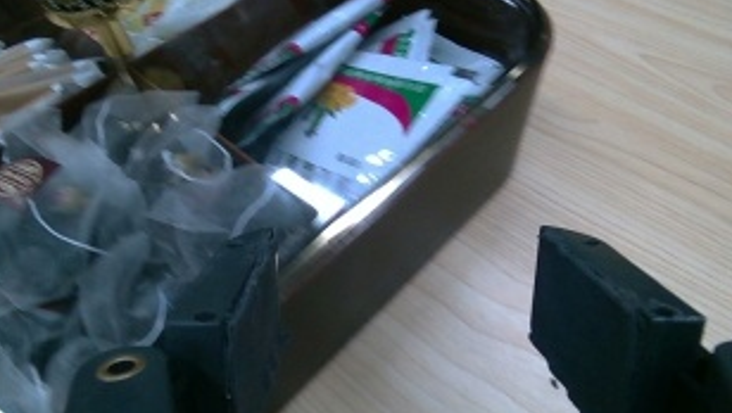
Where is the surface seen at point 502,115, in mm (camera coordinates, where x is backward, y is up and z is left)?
(-178, 31, -47)

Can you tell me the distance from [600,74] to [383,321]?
0.178 metres

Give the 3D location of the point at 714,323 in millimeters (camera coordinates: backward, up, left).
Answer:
(-187, -43, -127)

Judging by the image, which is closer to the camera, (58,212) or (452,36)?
(58,212)

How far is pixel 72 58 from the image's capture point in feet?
0.750

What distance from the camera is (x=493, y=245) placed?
20.9 centimetres

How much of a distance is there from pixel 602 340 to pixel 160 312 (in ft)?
0.380

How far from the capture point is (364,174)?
177mm

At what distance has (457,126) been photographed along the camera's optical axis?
0.162 meters

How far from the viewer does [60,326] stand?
14.4 cm

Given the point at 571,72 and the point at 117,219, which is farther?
the point at 571,72

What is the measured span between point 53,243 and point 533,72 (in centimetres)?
16.3

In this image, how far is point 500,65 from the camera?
0.730ft

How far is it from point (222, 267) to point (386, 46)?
16.1 cm

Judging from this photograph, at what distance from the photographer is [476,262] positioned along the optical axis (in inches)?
8.07

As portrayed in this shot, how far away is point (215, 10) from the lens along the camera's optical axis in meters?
0.223

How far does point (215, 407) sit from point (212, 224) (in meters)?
0.092

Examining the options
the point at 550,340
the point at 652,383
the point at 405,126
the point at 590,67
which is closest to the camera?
the point at 652,383

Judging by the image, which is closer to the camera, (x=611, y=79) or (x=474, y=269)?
(x=474, y=269)

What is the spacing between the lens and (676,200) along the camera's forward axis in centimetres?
22.0

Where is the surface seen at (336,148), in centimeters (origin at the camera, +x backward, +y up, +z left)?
(-18.7, 2.1, 1.1)

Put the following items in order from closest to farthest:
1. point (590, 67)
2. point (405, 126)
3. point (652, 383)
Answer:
1. point (652, 383)
2. point (405, 126)
3. point (590, 67)

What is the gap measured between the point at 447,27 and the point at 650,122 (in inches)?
4.23
